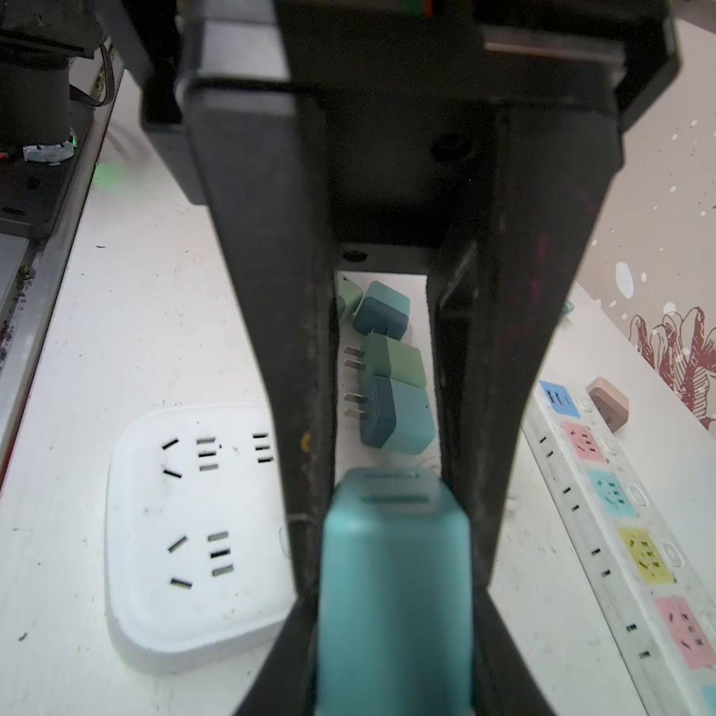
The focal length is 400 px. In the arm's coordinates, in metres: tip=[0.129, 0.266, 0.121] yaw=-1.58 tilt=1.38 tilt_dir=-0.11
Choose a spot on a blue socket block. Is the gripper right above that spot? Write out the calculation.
Blue socket block: at (397, 613)
Going straight down, the gripper lands at: (388, 581)
Error right in the image: about -0.011 m, ignoring height (the point only appears right of the landing spot because of the viewpoint)
Error up in the image: about -0.016 m
Image right, in the arm's axes = (cos(yaw), sin(yaw)) = (cos(-1.58), sin(-1.58)) = (-0.009, -1.000)
Image up, in the arm's axes = (-sin(yaw), cos(yaw)) = (1.000, -0.009)
Move = error right * image right + error up * image up = -0.011 * (-0.009, -1.000) + (-0.016) * (1.000, -0.009) = (-0.016, 0.011) m
Goal = tip + move = (0.129, 0.266) + (-0.016, 0.011) = (0.113, 0.277) m
Distance to move = sqrt((-0.016)^2 + 0.011^2) = 0.019 m
Lined up (within 0.02 m)? 0.019 < 0.02, so yes
